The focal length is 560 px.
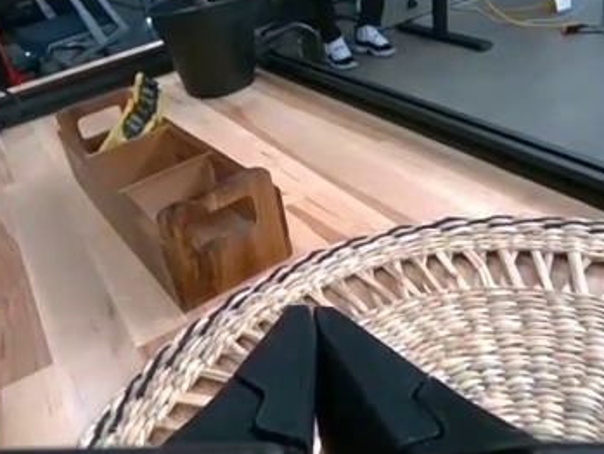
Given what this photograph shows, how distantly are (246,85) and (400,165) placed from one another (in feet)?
0.901

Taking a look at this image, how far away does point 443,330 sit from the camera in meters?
0.278

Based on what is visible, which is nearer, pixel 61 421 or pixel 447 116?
pixel 61 421

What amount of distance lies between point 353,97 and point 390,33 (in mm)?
3185

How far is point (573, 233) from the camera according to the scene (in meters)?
0.320

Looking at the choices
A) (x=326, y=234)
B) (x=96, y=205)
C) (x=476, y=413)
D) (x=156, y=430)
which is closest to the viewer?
(x=476, y=413)

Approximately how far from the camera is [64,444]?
0.840 ft

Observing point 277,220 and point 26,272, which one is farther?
point 26,272

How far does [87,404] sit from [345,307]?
5.57 inches

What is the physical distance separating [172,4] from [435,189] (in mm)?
418

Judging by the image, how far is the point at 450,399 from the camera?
0.227 ft

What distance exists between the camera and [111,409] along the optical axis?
26.5 cm

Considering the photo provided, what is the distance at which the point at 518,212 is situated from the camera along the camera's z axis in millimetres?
355

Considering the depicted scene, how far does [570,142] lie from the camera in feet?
6.909

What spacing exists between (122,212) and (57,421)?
0.144m

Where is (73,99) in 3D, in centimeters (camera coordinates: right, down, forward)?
(-29.8, -16.6, 71.2)

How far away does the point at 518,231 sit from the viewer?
0.331 metres

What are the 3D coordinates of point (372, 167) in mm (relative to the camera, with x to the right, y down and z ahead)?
(53, -46, 434)

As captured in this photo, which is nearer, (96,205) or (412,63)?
(96,205)

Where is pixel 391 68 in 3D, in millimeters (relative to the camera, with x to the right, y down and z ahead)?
(469, -837, 3000)

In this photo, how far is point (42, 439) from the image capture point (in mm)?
259

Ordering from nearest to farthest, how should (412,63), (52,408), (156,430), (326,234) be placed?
1. (156,430)
2. (52,408)
3. (326,234)
4. (412,63)
